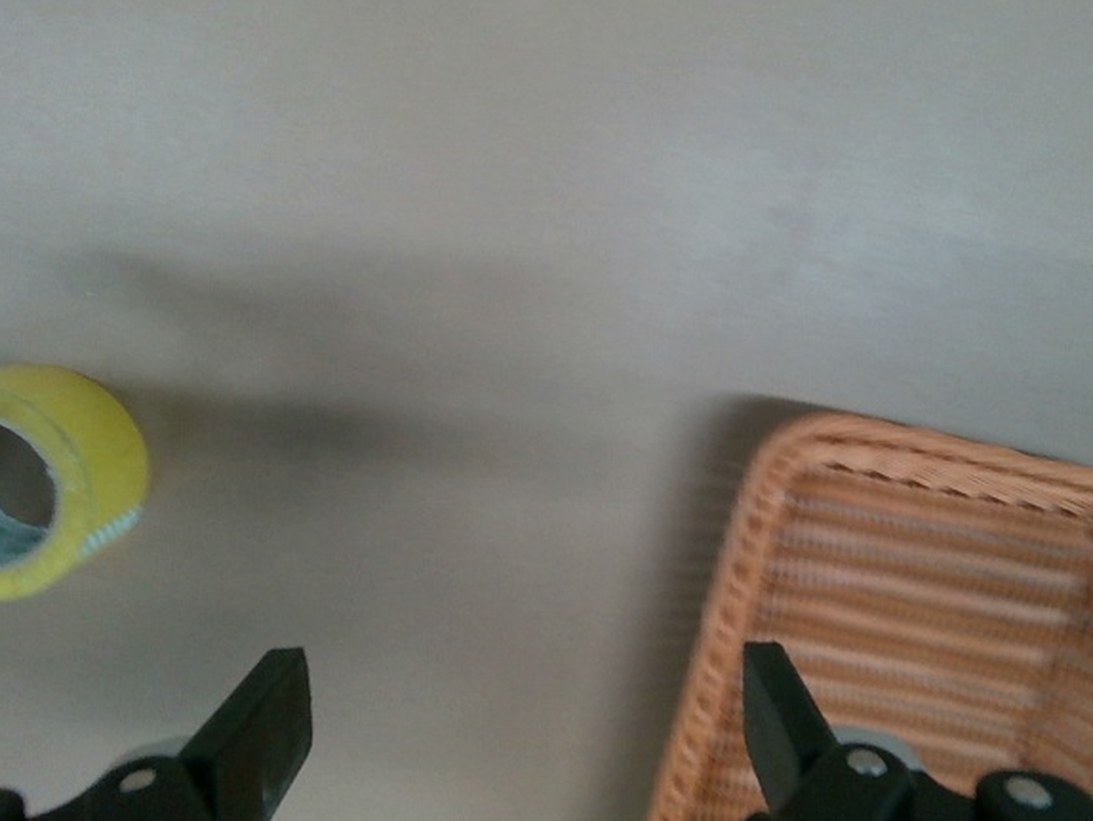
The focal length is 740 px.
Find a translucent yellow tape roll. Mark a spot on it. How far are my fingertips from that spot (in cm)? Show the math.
Where the fingertips would meet: pixel (527, 658), depth ≈ 16.4 cm
Translucent yellow tape roll: pixel (86, 439), depth ≈ 33.5 cm
Ahead = object depth − fingertip depth = 33.5 − 16.4 = 17.1 cm
Right of the fingertips ≈ -21.3 cm
Down from the fingertips ≈ -3.7 cm
Total distance = √(ahead² + right² + down²) = √(17.1² + (-21.3)² + (-3.7)²) = 27.6 cm
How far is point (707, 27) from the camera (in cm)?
33.6
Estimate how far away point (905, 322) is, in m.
0.36
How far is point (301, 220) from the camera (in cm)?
35.2
